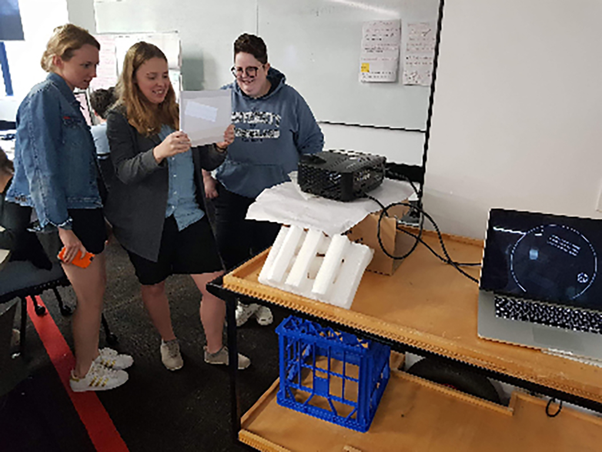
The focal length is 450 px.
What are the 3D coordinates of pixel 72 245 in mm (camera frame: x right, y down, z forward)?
(-799, 68, 1570)

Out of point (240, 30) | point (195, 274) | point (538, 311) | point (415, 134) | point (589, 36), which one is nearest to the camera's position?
point (538, 311)

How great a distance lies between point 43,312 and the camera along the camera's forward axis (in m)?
2.56

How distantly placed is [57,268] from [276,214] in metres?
1.29

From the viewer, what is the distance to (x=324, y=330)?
143 centimetres

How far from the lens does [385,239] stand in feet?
4.11

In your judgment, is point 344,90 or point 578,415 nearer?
point 578,415

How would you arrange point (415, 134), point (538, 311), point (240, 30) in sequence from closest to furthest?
point (538, 311), point (415, 134), point (240, 30)

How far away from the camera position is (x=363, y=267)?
3.74 feet

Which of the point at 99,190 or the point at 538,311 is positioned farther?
the point at 99,190

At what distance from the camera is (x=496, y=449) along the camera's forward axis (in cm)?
133

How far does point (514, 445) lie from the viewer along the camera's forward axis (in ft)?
4.39

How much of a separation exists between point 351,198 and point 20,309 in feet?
6.13

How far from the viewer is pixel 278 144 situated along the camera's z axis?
80.5 inches

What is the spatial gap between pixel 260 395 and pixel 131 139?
1173 millimetres

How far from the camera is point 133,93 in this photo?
162 centimetres

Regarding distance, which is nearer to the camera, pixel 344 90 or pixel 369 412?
pixel 369 412

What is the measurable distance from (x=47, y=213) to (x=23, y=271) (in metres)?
0.65

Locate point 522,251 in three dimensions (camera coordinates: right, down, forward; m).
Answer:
(0.55, 0.06, 1.12)

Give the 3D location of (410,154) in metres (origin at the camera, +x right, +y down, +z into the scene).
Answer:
(0.74, -0.48, 3.04)

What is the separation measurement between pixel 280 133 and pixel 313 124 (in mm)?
187

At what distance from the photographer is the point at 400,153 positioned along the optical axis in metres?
3.08

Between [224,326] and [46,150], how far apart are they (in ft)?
3.86
